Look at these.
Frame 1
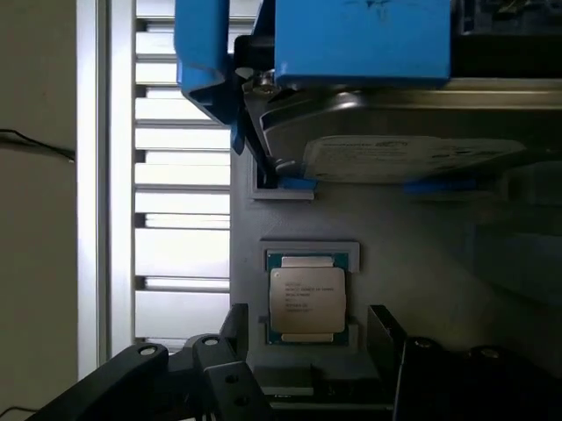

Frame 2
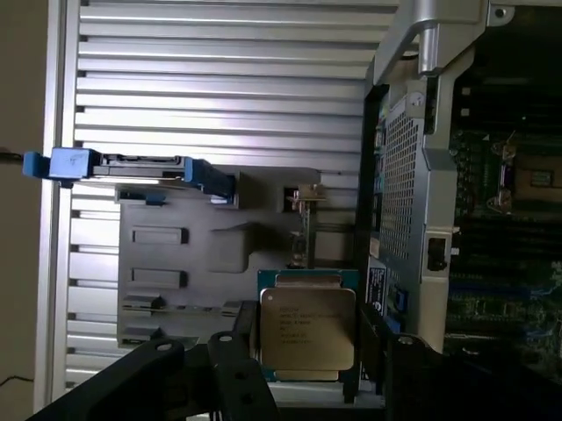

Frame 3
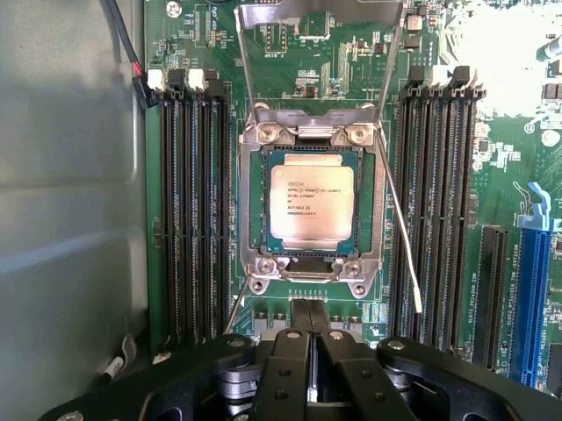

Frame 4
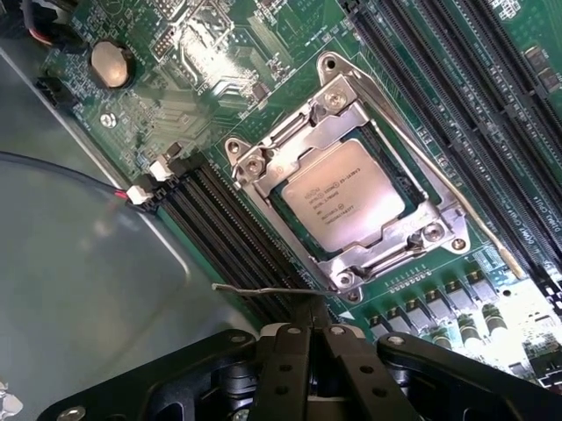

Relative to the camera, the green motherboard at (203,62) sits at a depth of 15.3 cm.
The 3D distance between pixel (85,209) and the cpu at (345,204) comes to 12.1 cm.
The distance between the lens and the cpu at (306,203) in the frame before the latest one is 17.9 cm.
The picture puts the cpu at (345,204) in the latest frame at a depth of 15.1 cm.
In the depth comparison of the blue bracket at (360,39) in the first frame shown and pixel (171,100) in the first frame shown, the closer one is the blue bracket at (360,39) in the first frame shown.
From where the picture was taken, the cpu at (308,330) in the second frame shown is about 13.9 cm away.
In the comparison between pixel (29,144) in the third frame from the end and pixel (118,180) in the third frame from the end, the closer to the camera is pixel (118,180) in the third frame from the end.
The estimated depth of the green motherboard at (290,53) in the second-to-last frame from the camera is 18.0 cm.
